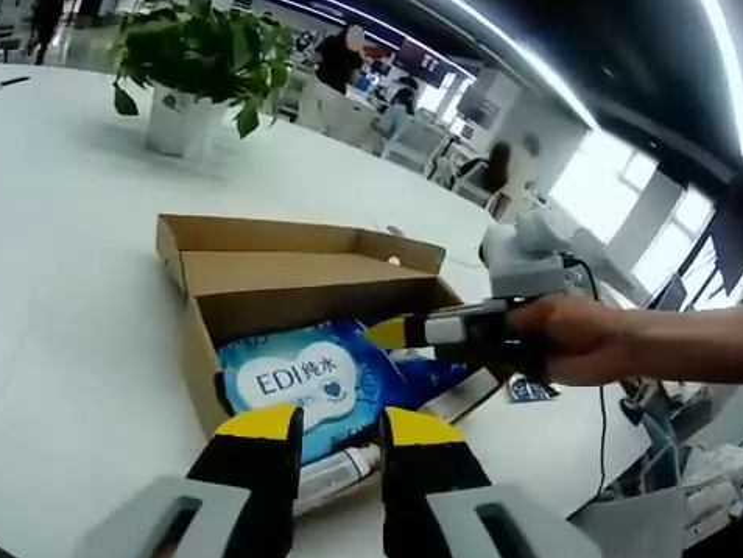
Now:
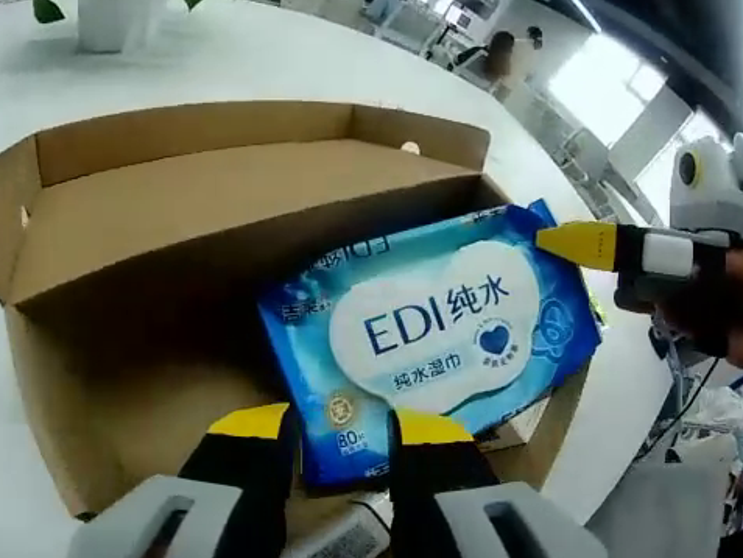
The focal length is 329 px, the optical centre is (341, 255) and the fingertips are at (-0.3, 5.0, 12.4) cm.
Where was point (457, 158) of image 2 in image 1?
[422, 266]
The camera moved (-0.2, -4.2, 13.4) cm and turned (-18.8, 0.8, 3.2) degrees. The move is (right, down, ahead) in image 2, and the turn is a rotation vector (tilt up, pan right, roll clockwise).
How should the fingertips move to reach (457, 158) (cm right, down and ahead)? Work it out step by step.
Match in image 1: (422, 266)
Lens distortion: too large to triangulate
Depth: about 25.7 cm
Right of the camera: about 9.7 cm
Down from the camera: about -8.2 cm
Offset = (right, down, depth) - fingertips = (9.7, -8.2, 25.7) - (-0.3, 5.0, 12.4) = (10.0, -13.2, 13.3) cm
Between the fingers? no
